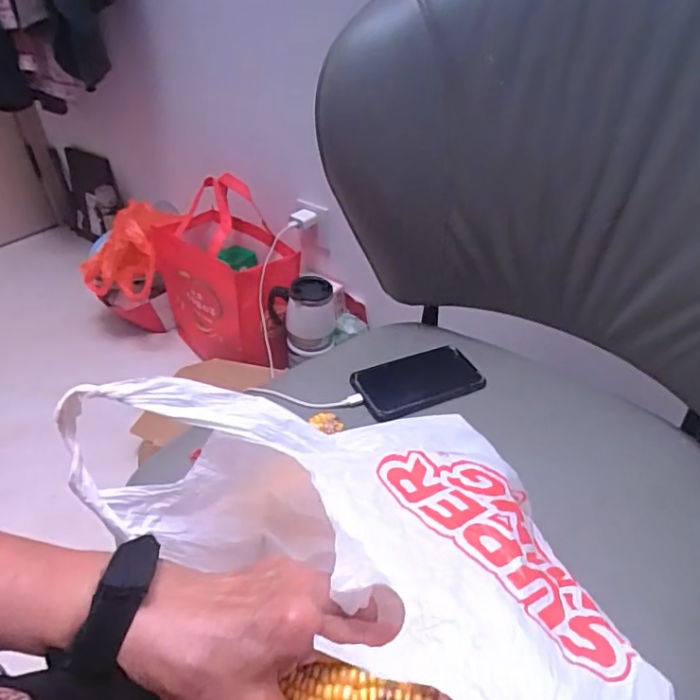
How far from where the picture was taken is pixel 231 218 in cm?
118.6

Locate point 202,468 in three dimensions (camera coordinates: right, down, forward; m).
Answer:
(-0.097, 0.079, 0.358)

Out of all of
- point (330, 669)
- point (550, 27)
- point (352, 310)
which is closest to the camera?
point (330, 669)

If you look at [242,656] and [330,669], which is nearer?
[242,656]

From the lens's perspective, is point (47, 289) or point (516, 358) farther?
point (47, 289)

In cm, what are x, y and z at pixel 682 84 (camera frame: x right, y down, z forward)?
(28.0, -22.4, 45.5)

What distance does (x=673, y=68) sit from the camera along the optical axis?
455 millimetres

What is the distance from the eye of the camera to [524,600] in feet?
0.812

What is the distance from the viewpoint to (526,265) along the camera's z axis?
59.9 cm

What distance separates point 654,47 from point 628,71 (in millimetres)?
25

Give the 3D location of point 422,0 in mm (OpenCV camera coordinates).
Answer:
(69, -333, 515)

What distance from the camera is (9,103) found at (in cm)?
133.1

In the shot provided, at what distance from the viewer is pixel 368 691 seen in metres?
0.269

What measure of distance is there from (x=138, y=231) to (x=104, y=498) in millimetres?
932

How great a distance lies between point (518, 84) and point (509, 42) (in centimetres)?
3.8

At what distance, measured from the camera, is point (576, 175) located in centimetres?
53.6

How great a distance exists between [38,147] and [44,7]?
2.537 feet

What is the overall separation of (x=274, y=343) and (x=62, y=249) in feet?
3.283

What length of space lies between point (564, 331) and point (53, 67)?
1.192m

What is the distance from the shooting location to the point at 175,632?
24.5 cm

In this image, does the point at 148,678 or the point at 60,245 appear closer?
the point at 148,678

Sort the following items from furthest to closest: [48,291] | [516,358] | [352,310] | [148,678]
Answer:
[48,291] → [352,310] → [516,358] → [148,678]

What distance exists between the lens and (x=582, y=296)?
1.909 feet
